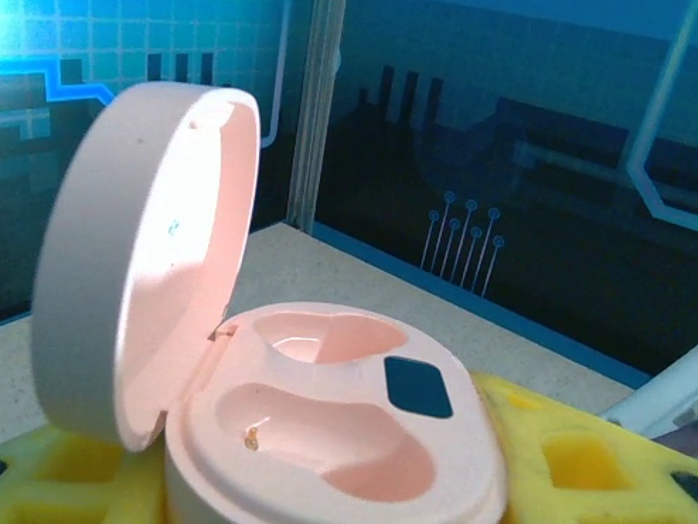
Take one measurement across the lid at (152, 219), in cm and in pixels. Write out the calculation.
Physical size ≈ 4.3 cm
Edge pixels: (83, 433), (196, 85)
Size in the image = √((196 − 83)² + (433 − 85)²) = 366 px
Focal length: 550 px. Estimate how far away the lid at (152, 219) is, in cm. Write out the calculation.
Depth = focal length × physical size ÷ size in the image = 550 × 4.3 ÷ 366 = 6.5 cm
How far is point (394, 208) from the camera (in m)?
0.92
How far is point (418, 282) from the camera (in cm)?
91.0
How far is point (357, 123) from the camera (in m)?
0.93
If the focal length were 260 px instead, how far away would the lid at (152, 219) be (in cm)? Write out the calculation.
Depth = focal length × physical size ÷ size in the image = 260 × 4.3 ÷ 366 = 3.1 cm
